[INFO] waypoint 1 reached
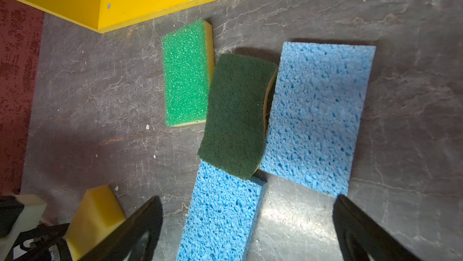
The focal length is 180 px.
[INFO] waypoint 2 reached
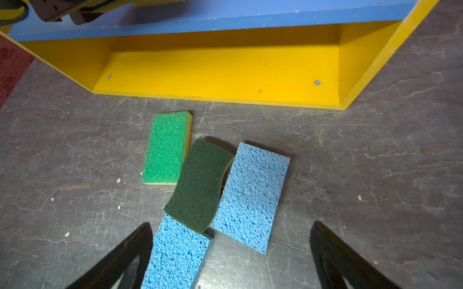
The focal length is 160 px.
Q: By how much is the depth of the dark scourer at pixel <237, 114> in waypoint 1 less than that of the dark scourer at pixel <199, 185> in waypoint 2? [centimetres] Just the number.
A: 5.3
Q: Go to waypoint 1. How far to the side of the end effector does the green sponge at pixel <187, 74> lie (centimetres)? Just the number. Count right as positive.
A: -6.7
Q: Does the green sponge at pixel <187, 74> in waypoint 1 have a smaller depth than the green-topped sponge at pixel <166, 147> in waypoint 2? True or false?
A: True.
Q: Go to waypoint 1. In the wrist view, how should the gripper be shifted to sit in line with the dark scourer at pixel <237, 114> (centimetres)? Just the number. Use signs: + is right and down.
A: [-0.5, -0.2]
